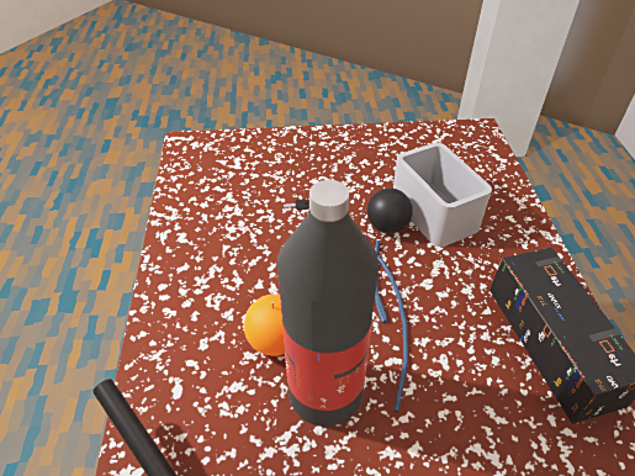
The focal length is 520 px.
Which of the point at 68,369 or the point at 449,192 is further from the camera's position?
the point at 68,369

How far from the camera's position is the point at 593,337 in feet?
1.92

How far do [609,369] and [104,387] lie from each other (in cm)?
53.5

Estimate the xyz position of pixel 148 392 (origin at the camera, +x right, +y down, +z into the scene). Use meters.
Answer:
(-0.197, 0.181, 0.621)

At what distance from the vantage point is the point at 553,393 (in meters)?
0.61

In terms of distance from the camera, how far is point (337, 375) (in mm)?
509

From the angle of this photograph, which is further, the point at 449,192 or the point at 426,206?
the point at 449,192

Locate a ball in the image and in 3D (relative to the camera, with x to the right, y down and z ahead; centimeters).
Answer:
(389, 210), at (10.3, -4.0, 74.8)

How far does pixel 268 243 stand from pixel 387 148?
310mm

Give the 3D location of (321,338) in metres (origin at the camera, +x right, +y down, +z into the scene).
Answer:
(0.004, 0.088, 0.461)

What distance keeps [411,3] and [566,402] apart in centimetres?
245.1

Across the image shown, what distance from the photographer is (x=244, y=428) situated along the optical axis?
59.0 centimetres

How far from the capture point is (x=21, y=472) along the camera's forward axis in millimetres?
1450

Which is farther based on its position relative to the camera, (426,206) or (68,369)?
(68,369)

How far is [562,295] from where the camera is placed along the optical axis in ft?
2.06

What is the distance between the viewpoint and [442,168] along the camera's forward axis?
833mm

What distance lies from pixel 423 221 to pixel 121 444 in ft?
1.62

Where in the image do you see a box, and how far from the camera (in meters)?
[567, 336], 0.588 meters

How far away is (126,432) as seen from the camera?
0.52m

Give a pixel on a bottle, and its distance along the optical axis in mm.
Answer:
(327,307), 427 mm
